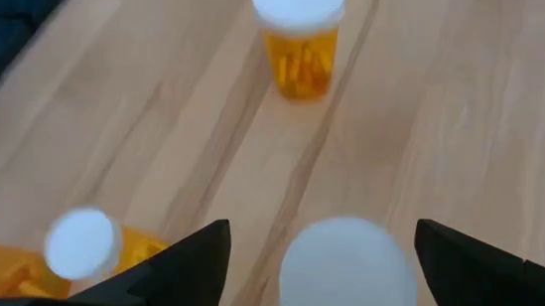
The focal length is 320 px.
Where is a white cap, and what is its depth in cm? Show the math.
Position in the image: (83, 240)
Opposite edges: (45, 243), (121, 243)
Size in the image = 121 - 45 = 76 px
True size ≈ 2.8 cm
Distance from the camera = focal length × true size / size in the image = 320 × 2.8 / 76 = 11.8 cm
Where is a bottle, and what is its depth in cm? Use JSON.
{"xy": [13, 274], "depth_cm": 15.5}
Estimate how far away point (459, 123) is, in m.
0.193
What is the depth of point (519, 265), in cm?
7.1
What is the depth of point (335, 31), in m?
0.159
